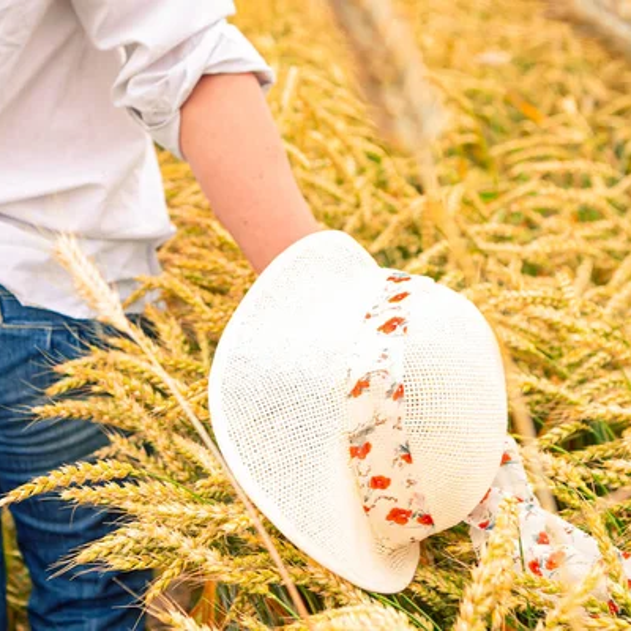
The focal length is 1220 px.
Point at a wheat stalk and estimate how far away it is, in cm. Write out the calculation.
Position in the image: (125, 327)
Endpoints: (62, 235), (305, 620)
Span in pixels = sqrt((305 - 62)^2 + (620 - 235)^2) = 455 px
Physical span ≈ 37.3 cm
Distance = focal length * physical span / span in pixels = 1220 * 37.3 / 455 = 100.0 cm
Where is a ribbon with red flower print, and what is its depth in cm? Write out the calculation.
Position in the image: (385, 418)
Endpoints: (388, 270), (392, 548)
Span in pixels = sqrt((392 - 388)^2 + (548 - 270)^2) = 278 px
Physical span ≈ 23.6 cm
Distance = focal length * physical span / span in pixels = 1220 * 23.6 / 278 = 103.6 cm
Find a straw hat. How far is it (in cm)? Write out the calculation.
Position in the image: (358, 406)
Endpoints: (305, 238), (409, 579)
Span in pixels = sqrt((409 - 305)^2 + (579 - 238)^2) = 357 px
Physical span ≈ 30.3 cm
Distance = focal length * physical span / span in pixels = 1220 * 30.3 / 357 = 103.5 cm
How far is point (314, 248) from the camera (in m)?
1.100
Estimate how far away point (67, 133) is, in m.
1.246
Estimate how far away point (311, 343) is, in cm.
104.3
